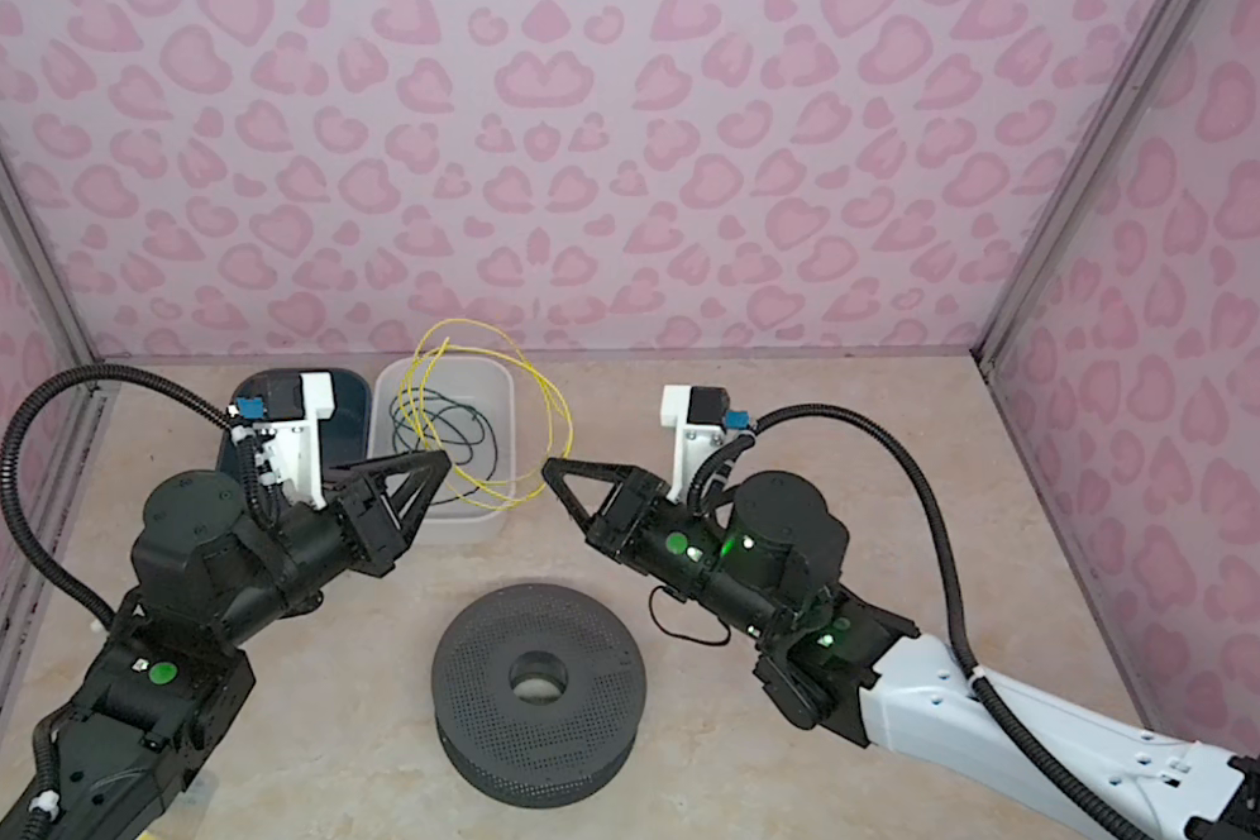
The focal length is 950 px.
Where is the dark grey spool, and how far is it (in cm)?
(568, 749), 83.3 cm
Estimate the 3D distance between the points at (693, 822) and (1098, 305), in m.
0.734
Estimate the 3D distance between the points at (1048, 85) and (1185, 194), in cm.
17.3
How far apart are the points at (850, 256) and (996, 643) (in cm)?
48.0
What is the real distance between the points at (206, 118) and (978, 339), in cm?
100.2
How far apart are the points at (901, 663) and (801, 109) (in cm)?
66.0
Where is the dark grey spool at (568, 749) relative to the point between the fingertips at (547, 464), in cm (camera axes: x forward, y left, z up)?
9.4, -2.5, -25.3
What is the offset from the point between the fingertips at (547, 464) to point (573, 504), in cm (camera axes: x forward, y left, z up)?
-2.7, -1.8, -2.9
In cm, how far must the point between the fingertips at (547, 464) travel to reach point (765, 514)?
20.2
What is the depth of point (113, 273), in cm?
116.2
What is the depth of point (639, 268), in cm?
116.5
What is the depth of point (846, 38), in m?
0.953
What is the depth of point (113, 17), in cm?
92.8
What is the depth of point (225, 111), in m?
1.006
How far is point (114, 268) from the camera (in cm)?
116.0
